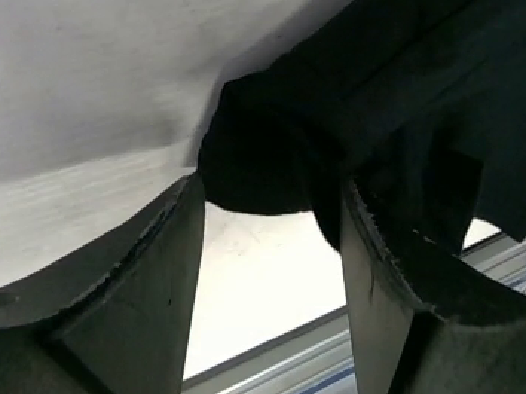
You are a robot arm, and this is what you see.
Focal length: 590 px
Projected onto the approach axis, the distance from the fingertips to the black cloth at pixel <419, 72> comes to 23 millimeters.
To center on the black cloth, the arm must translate right.
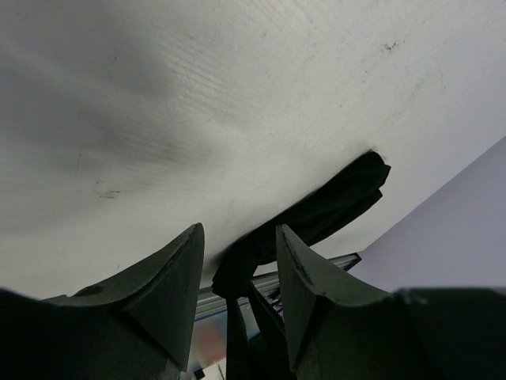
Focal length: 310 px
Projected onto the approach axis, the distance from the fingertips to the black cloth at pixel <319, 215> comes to 110 millimeters.
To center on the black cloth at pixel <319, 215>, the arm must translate right.
